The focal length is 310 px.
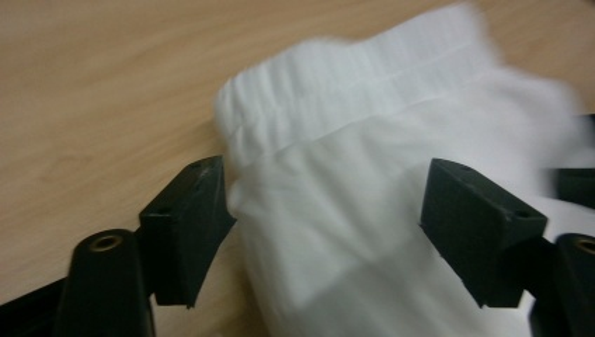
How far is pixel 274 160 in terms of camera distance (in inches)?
5.57

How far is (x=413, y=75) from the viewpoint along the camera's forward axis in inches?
7.24

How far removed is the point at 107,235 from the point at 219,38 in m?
0.178

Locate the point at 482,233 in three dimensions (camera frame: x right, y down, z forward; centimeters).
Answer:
(4.7, 1.6, 7.7)

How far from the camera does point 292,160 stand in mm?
141

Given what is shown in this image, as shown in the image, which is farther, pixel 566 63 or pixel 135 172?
pixel 566 63

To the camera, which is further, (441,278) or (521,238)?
(441,278)

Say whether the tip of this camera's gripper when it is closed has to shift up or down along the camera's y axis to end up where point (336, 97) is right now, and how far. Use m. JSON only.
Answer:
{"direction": "up", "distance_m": 0.047}

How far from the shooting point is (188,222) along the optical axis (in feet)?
0.239

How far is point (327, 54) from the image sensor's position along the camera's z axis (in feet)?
0.578

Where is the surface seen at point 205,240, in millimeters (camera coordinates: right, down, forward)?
(-25, 20, 84)

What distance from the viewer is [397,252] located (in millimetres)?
107

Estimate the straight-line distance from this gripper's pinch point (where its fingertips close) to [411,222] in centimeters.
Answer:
3.7

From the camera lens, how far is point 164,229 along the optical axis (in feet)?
0.221

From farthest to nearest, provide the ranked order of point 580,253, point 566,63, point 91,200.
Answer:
1. point 566,63
2. point 91,200
3. point 580,253

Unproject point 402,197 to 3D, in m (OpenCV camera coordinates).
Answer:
(0.043, 0.012, 0.125)

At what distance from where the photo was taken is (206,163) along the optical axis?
3.71 inches

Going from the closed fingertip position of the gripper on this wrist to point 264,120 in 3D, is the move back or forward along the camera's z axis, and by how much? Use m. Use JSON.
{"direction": "forward", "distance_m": 0.047}

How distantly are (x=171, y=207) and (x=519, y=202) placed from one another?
0.272 feet

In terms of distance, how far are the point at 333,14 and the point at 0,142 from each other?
9.02 inches

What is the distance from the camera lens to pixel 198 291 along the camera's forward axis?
7.8cm

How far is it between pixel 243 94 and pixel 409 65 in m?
0.102

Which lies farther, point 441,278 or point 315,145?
point 315,145

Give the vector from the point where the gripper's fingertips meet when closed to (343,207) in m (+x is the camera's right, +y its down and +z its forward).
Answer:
(0.008, 0.008, 0.007)

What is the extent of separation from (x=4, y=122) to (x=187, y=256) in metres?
0.152

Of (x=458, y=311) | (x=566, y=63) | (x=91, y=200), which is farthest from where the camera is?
(x=566, y=63)

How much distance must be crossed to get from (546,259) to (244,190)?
0.098 meters
